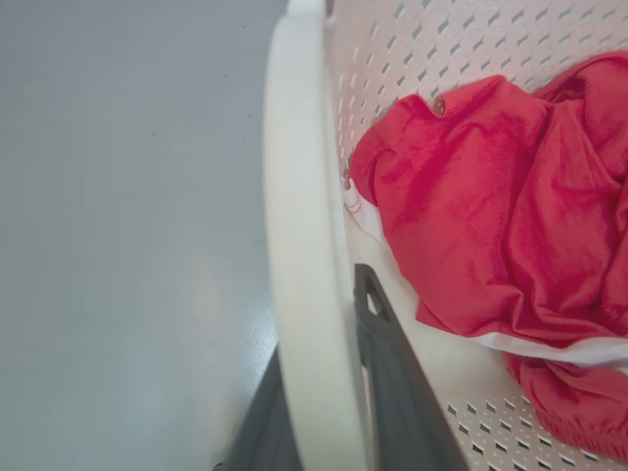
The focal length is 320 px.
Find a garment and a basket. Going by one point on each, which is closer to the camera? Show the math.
Garment: at (560, 200), depth ≈ 16.6 cm
Basket: at (362, 51), depth ≈ 13.2 cm
Depths: 13.2 < 16.6
Answer: basket
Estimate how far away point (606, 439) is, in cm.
13.4
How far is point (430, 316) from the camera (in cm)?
19.3
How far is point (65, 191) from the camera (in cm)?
19.0
